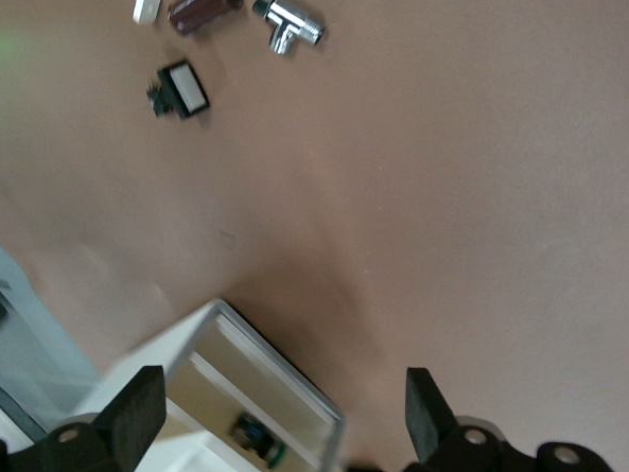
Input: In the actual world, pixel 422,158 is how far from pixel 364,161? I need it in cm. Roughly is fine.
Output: Approx. 5 centimetres.
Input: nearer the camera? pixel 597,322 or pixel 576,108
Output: Pixel 576,108.
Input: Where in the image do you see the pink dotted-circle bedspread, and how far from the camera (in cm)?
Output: Pink dotted-circle bedspread not found.
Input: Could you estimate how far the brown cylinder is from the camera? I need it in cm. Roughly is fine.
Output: Approx. 34 centimetres.
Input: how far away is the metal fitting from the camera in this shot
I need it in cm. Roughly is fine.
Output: Approx. 33 centimetres.
